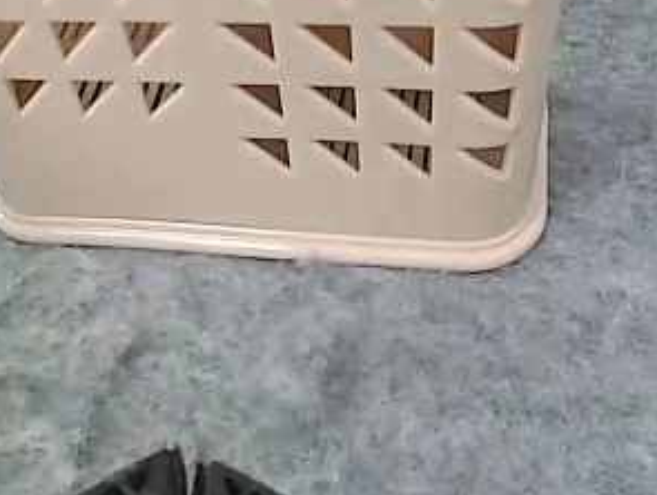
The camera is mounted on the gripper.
Taking depth into account, the surface at (134, 351) and the surface at (199, 266) are 1.1 inches apart.
Measured in 3D, the distance from the surface at (350, 429) to the surface at (10, 101) is 4.1 inches.
As far as I can tell, the surface at (350, 429) is 8.3 inches from the camera.
From where the picture was taken, the surface at (74, 23) is about 7.9 inches away.
In this image, the depth of the surface at (473, 190) is roughly 8.7 inches.
The surface at (344, 146) and the surface at (74, 23) sit about 2.4 inches from each other.
The surface at (134, 351) sits 9.0 inches from the camera.
The z-distance from the camera to the surface at (199, 266) is 9.6 inches.
